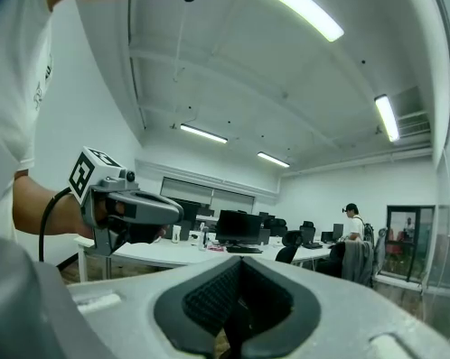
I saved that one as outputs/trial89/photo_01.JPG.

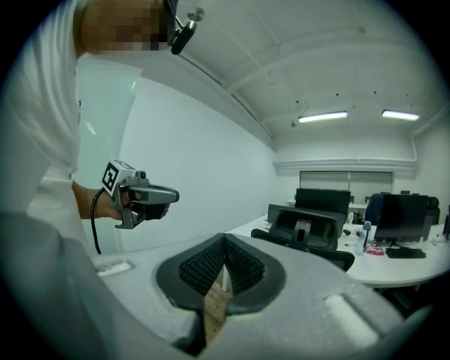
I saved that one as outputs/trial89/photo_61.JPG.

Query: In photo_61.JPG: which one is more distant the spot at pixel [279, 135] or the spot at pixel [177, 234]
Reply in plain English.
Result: Probably the spot at pixel [279, 135].
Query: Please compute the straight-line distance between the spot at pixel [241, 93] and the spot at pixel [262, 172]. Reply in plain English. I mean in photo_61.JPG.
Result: Around 246 cm, point to point.
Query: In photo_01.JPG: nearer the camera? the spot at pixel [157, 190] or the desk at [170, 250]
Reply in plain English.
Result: The desk at [170, 250], it seems.
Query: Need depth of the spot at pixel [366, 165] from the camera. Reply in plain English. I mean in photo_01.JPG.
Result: Its depth is about 263 cm.
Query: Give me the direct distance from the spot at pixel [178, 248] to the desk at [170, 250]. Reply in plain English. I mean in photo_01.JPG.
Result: Roughly 11 cm.
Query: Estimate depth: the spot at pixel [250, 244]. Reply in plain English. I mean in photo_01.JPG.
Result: It's about 192 cm away.
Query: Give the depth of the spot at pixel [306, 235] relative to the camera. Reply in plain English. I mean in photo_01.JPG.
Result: Maybe 231 cm.
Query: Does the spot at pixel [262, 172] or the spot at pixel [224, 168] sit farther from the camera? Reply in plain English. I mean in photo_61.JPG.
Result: Farther: the spot at pixel [262, 172]
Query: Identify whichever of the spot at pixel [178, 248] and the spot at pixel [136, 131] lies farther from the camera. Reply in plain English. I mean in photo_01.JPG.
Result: The spot at pixel [136, 131] sits farther back.
